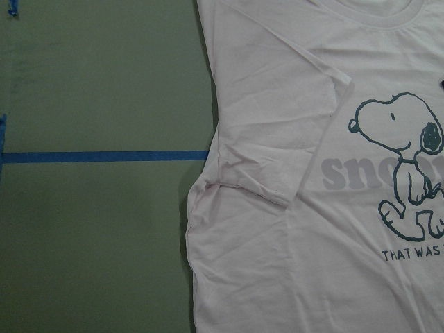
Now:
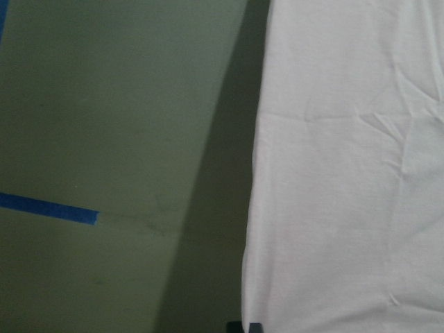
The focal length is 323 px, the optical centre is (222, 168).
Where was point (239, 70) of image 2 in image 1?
out of view
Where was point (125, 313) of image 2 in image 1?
out of view
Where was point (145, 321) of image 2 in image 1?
out of view
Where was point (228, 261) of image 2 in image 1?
out of view
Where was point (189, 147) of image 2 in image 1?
out of view
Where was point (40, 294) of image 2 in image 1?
out of view
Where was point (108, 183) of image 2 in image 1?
out of view
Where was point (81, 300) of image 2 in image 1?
out of view
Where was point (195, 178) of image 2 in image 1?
out of view
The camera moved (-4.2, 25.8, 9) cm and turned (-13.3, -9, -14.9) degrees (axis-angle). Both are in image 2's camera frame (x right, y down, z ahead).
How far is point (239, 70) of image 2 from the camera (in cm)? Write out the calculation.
Same point in image 1: out of view, so can't triangulate
Depth by eye ≈ 22.7 cm
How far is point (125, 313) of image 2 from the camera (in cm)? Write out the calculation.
Same point in image 1: out of view, so can't triangulate
Depth by eye ≈ 22.9 cm
